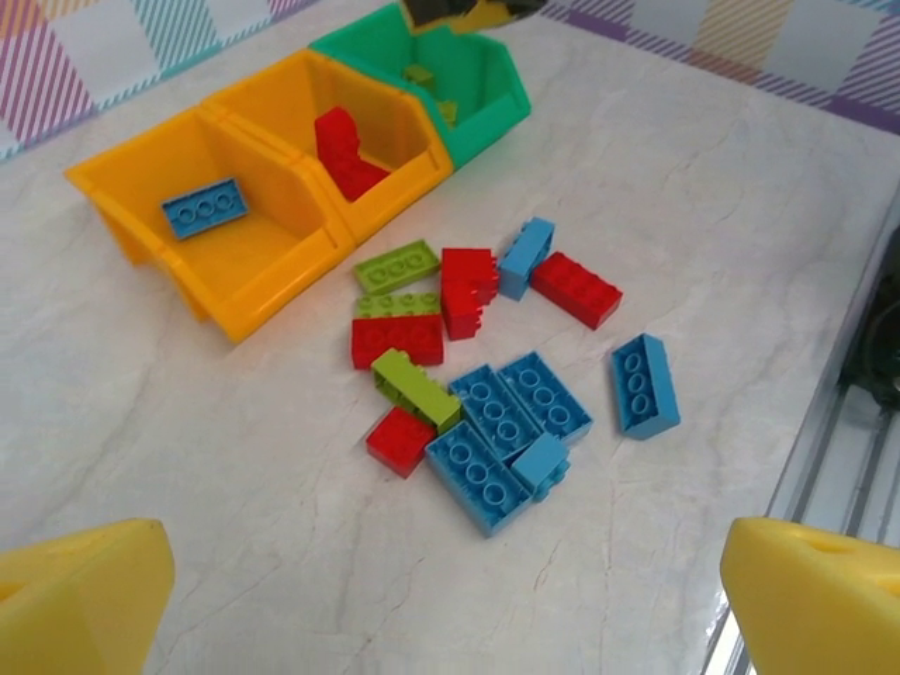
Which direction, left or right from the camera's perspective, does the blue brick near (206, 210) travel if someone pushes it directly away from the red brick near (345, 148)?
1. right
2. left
2.
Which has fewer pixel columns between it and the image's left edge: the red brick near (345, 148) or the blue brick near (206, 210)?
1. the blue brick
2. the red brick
1.
